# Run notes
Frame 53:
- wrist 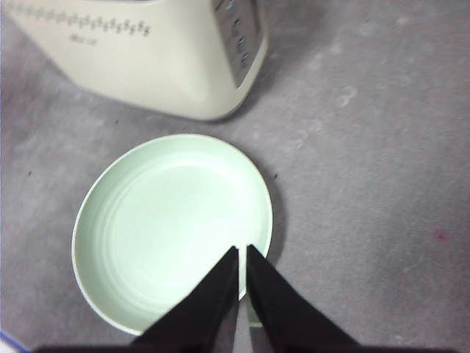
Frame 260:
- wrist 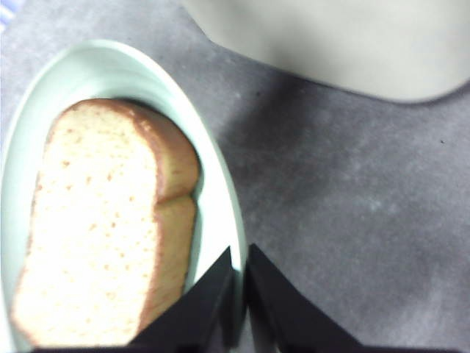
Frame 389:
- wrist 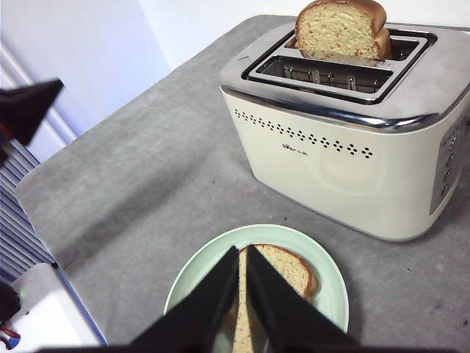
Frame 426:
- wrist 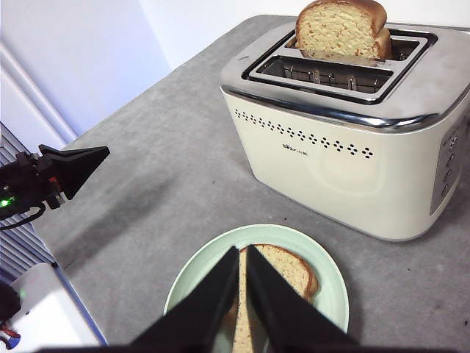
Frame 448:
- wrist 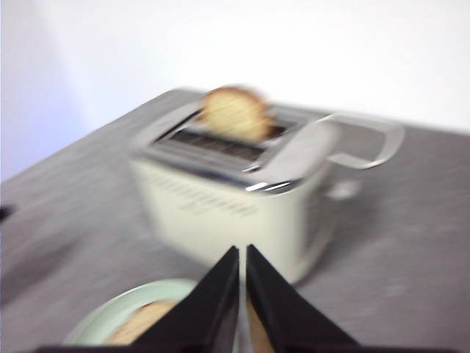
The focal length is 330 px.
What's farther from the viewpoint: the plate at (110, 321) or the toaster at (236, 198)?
the plate
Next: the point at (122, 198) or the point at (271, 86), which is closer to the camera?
the point at (122, 198)
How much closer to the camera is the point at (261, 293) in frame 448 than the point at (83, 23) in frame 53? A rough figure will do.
8 inches
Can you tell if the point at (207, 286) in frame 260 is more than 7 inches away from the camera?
nope
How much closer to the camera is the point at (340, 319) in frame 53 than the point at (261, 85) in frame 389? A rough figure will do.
2 inches
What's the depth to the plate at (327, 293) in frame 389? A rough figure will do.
14 inches
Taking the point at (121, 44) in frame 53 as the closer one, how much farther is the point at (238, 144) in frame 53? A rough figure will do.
3 inches
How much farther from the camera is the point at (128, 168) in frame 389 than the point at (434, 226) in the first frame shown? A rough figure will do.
13 inches
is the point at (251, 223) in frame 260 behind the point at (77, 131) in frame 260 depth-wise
yep
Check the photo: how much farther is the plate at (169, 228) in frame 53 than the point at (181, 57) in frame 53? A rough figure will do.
2 inches
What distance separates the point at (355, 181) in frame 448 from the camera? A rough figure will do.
23 inches
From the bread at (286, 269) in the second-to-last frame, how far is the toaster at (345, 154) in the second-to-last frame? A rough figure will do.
6 inches
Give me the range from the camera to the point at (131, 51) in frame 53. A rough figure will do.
12 inches
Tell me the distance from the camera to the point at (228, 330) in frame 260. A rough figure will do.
4 inches
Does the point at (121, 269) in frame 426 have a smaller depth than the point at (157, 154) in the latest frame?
nope
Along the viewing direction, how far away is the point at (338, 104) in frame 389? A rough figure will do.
11 inches
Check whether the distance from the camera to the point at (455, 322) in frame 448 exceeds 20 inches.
nope
